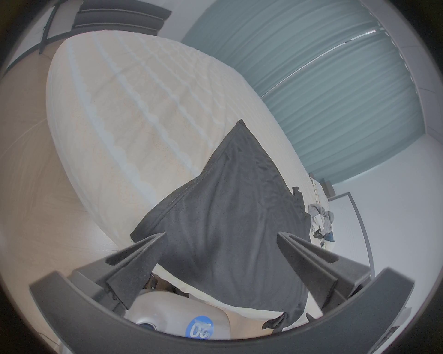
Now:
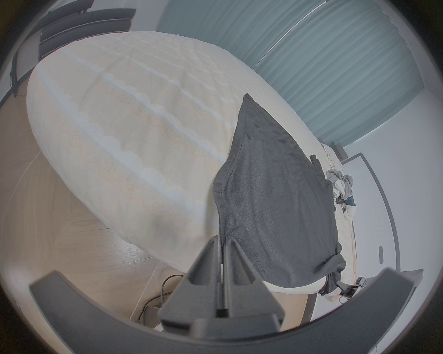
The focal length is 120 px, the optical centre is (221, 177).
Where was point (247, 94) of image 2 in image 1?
[241, 120]
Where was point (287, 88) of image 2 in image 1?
[290, 120]
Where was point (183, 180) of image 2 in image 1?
[154, 179]
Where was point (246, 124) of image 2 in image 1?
[228, 146]
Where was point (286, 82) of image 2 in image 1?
[289, 115]
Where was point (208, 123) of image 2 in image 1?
[191, 138]
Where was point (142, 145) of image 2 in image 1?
[131, 144]
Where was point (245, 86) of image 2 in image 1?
[243, 112]
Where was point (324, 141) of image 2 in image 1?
[315, 176]
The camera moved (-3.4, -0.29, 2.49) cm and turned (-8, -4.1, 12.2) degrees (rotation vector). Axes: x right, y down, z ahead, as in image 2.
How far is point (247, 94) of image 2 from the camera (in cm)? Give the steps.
Match in image 1: (241, 120)
Lens distortion: too large to triangulate
Depth ≈ 32.6 cm
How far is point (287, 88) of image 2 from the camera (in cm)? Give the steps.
Match in image 1: (290, 120)
Lens distortion: too large to triangulate
Depth ≈ 113.3 cm
